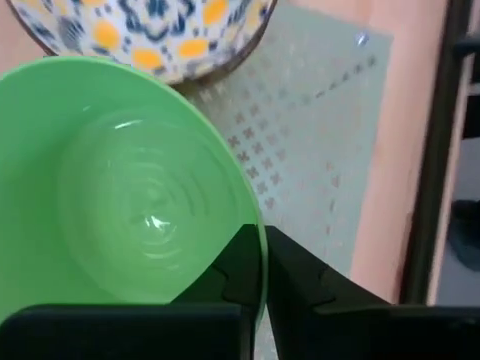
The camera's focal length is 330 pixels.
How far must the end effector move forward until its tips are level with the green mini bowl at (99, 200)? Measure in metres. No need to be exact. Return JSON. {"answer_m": 0.04}
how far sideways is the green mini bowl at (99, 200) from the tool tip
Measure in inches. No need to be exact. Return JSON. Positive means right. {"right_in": -3}
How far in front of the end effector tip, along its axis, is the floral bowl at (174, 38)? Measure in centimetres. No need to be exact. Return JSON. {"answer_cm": 10}
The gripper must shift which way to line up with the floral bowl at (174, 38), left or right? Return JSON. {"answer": "left"}
